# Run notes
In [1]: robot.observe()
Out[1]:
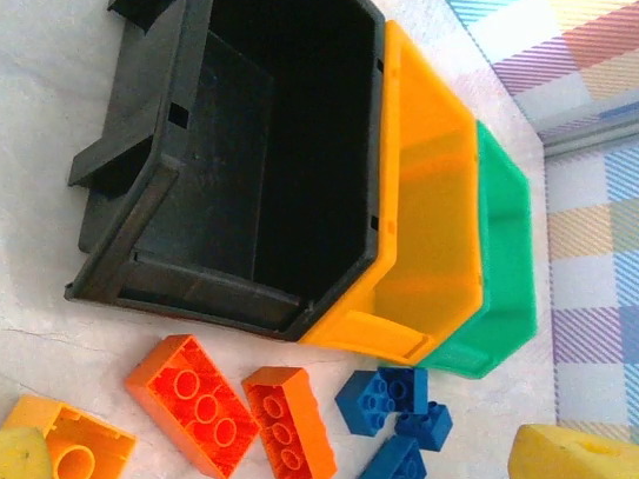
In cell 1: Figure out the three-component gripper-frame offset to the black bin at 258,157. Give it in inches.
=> 0.4 to the left, 0.6 up, 8.4 forward
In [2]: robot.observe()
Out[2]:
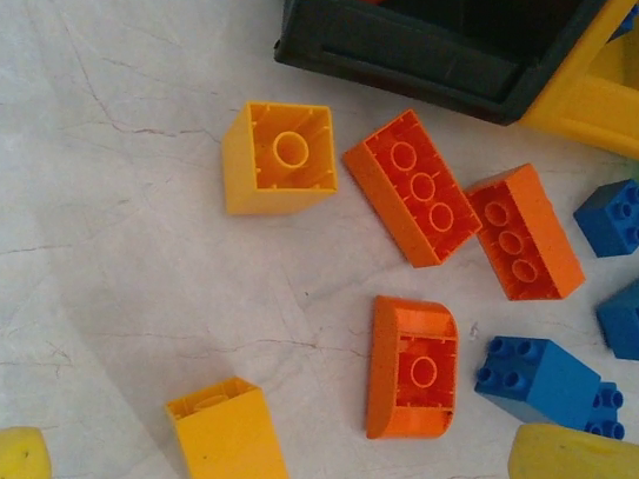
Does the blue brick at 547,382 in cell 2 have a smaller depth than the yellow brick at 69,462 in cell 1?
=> no
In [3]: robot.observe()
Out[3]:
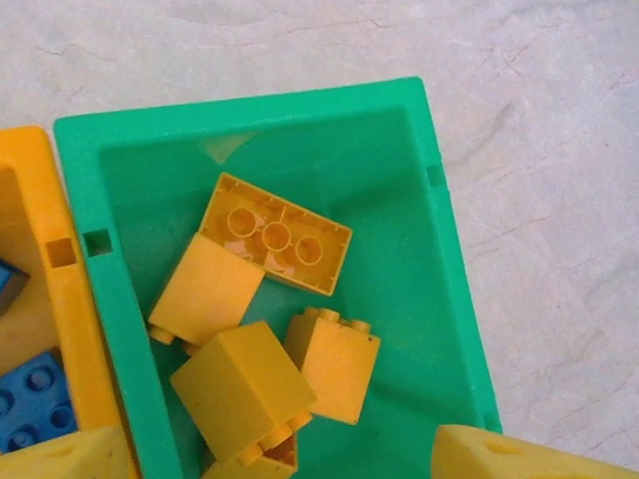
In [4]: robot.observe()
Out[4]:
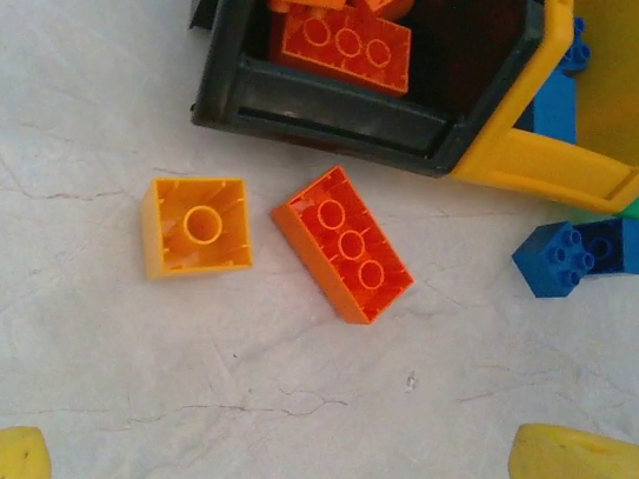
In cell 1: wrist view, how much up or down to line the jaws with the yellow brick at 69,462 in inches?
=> 2.0 down
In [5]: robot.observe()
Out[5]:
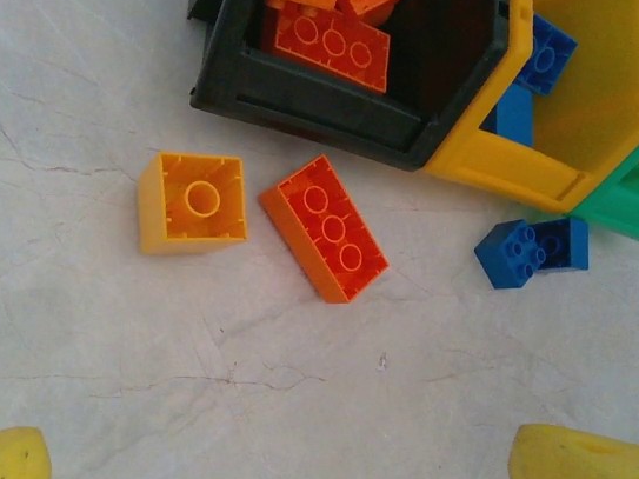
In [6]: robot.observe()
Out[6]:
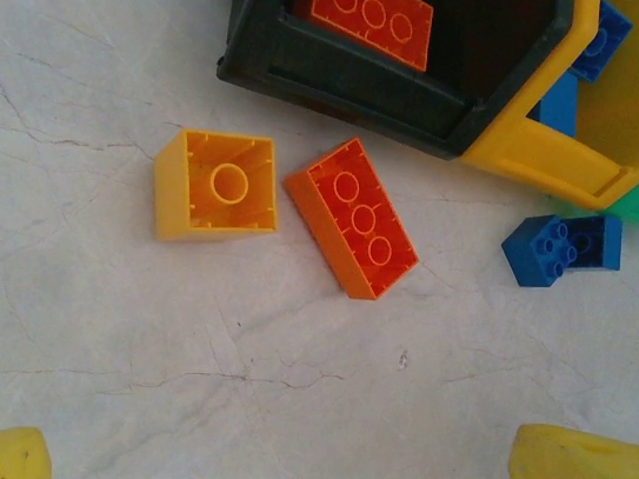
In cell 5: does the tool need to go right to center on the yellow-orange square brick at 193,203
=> no
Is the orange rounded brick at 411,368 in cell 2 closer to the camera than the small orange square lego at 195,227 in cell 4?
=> no
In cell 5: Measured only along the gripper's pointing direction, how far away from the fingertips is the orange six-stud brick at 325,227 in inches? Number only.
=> 5.6
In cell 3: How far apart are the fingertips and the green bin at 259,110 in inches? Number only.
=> 3.8
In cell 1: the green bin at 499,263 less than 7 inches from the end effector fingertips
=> no
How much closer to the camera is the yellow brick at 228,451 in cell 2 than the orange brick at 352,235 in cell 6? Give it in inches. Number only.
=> 1.9
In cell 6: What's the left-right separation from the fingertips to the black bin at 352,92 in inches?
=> 1.2 to the right
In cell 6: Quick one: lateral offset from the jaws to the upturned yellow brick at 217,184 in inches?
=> 0.8 to the left
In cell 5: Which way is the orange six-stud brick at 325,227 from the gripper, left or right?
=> right
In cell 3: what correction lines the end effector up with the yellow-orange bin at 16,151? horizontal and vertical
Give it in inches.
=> 2.7 to the left, 1.9 up
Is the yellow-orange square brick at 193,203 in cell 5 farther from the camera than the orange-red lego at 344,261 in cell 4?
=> no
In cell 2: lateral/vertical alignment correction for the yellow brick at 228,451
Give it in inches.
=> 0.6 to the left, 1.9 down
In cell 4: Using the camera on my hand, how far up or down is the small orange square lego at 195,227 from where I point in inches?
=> 0.6 up
